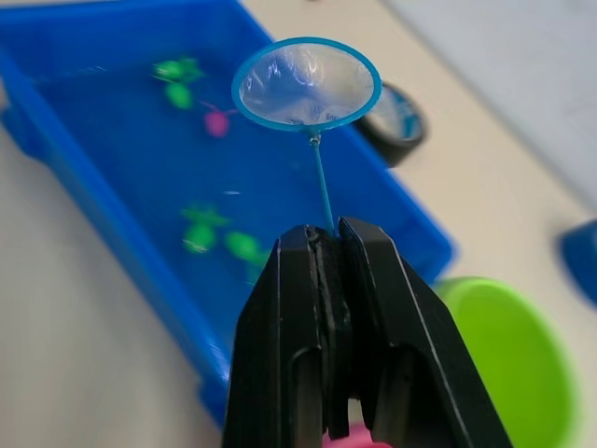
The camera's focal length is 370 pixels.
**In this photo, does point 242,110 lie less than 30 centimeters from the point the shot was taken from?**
yes

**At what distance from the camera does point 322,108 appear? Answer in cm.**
18.3 centimeters

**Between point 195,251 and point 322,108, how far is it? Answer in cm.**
14.7 centimeters

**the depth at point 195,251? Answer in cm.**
27.0 centimeters

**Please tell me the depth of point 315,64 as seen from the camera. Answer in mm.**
193 millimeters

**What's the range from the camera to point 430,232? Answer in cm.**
31.7 centimeters

